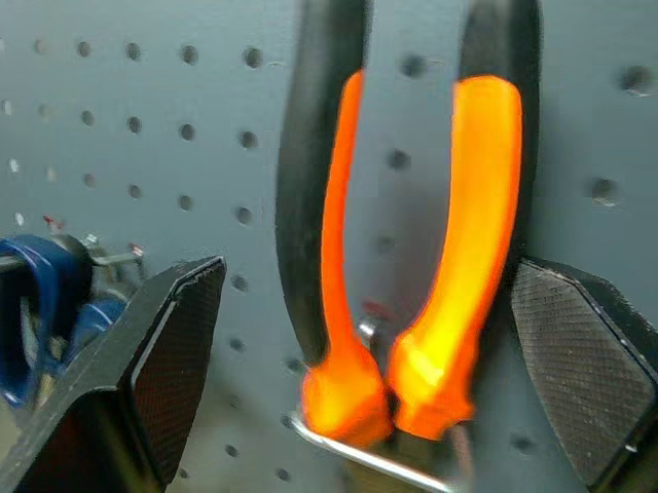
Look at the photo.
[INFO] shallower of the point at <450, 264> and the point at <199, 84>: The point at <450, 264>
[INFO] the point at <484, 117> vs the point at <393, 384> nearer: The point at <484, 117>
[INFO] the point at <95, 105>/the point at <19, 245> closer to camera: The point at <19, 245>
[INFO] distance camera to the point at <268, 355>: 15.8 centimeters
